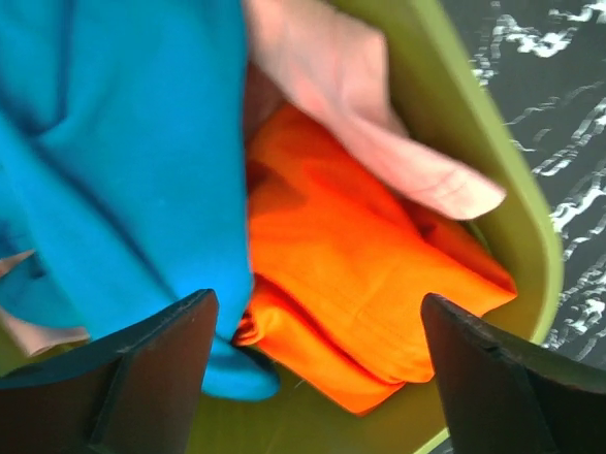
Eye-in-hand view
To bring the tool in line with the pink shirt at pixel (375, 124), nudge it right.
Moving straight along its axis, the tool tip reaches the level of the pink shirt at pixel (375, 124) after 6.2 centimeters.
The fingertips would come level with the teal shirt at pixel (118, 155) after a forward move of 5.0 centimeters.
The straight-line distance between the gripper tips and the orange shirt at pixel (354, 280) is 4.7 centimeters.
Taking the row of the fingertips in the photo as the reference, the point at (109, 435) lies below it.
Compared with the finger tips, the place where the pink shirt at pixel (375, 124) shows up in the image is higher.
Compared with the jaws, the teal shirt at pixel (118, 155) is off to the left.
